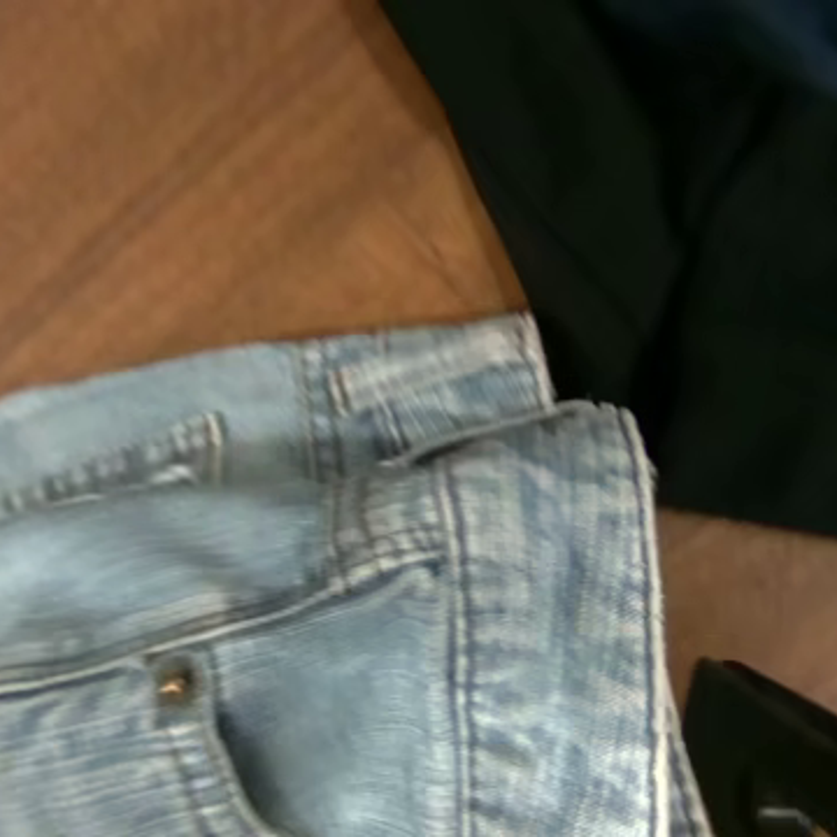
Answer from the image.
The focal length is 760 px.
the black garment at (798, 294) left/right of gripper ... right
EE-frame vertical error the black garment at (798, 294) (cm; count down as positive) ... -2.5
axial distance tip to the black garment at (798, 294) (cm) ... 9.6
